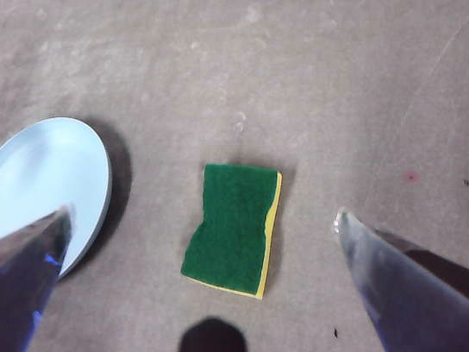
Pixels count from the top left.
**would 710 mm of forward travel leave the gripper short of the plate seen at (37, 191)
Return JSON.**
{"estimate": false}

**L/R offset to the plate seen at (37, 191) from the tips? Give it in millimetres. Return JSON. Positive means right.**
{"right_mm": -196}

